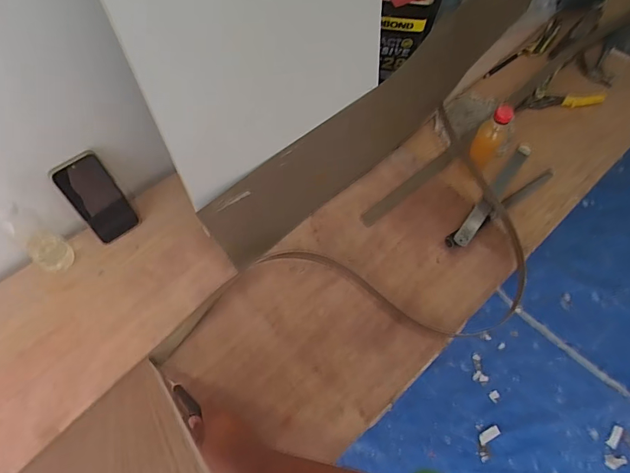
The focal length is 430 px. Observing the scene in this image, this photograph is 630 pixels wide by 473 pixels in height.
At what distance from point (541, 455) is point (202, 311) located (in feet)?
3.42

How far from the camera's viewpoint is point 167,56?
1.881 feet

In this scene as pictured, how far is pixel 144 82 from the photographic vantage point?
56.8 cm

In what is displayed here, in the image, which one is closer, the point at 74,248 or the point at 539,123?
the point at 74,248

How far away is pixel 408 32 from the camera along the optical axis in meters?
0.84

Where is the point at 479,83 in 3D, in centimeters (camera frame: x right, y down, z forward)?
(39.2, -36.3, 102.8)

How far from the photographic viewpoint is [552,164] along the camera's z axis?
952 mm

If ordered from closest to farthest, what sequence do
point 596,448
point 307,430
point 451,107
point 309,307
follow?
1. point 307,430
2. point 309,307
3. point 451,107
4. point 596,448

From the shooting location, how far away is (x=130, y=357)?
0.70 m

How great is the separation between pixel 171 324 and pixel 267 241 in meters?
0.22

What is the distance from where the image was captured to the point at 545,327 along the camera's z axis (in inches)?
52.70

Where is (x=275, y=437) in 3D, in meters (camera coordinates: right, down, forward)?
(-0.061, 0.311, 0.668)

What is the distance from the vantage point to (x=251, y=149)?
2.402 ft

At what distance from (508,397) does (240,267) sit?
939 millimetres

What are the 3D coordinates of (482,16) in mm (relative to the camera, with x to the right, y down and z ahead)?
(414, -545, 1068)

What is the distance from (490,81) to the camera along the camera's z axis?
1034 mm

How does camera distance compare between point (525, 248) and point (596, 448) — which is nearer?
point (525, 248)

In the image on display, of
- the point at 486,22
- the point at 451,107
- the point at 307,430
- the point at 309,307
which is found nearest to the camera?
the point at 307,430

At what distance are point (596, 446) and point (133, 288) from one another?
127.4 cm

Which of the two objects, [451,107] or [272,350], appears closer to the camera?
[272,350]

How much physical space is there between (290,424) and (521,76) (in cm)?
92.9

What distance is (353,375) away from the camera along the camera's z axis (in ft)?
2.30

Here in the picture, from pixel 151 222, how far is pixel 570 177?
0.87m
